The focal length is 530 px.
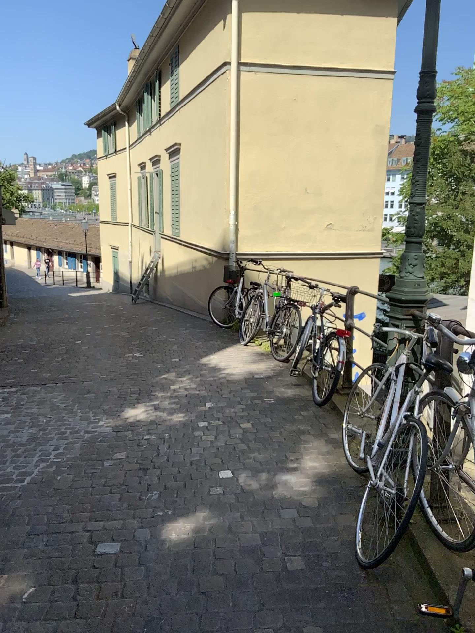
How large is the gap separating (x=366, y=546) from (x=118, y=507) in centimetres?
130

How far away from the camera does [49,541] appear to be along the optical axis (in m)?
2.52

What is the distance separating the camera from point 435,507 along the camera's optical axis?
260 cm

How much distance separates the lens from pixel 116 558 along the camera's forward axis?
2.37 metres

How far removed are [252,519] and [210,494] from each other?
359 mm

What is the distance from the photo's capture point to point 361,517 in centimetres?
246

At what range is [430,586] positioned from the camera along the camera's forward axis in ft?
7.01

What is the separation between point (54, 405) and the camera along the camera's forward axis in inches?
184

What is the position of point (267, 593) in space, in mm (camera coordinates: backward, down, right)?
(-2119, 1115, 115)

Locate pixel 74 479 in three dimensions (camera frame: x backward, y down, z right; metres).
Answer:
(-3.18, 0.99, -0.98)

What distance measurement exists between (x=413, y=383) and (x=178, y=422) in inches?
80.4

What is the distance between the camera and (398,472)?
2.36m

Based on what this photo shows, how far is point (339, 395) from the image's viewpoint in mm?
4773

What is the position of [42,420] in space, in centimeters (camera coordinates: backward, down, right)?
(-429, 86, -159)

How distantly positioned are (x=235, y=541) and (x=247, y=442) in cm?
125

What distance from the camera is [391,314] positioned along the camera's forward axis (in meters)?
3.19

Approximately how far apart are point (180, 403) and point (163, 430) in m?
0.70
